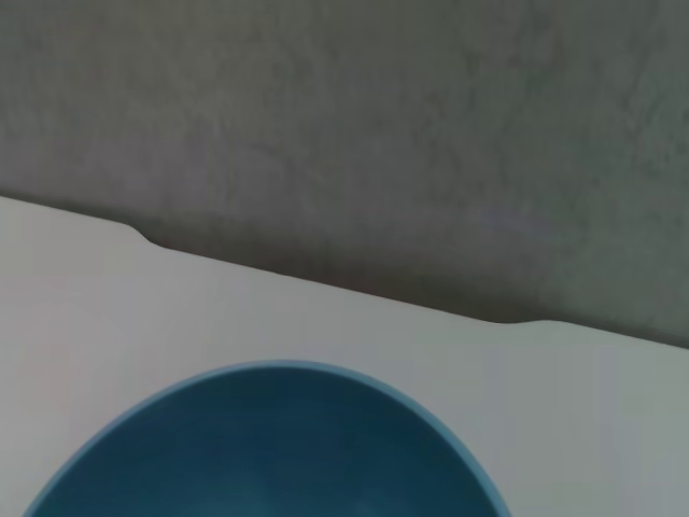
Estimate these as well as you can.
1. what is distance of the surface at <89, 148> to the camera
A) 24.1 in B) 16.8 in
A
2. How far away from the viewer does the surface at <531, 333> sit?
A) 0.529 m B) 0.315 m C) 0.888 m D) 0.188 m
A
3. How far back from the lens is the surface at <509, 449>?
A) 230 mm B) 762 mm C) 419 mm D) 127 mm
C
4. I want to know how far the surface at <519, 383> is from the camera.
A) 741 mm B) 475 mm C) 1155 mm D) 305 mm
B
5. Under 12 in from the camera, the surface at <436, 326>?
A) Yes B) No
B
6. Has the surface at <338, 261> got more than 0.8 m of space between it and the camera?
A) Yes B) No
B
